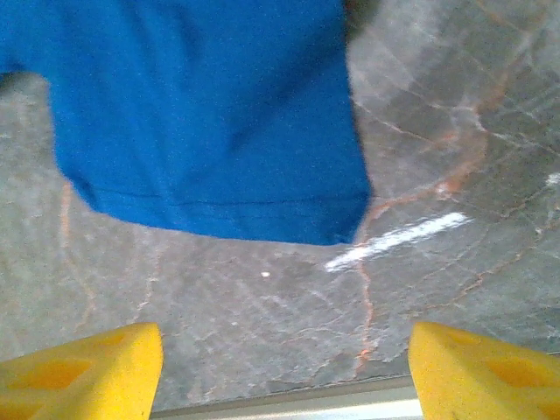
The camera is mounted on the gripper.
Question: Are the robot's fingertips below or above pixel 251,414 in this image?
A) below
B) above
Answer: B)

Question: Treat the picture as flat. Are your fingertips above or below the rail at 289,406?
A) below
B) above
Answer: B)

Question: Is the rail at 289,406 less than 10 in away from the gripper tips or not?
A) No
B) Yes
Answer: B)

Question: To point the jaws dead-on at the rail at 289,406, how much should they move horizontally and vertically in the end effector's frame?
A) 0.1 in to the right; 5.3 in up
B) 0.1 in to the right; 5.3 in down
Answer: B)

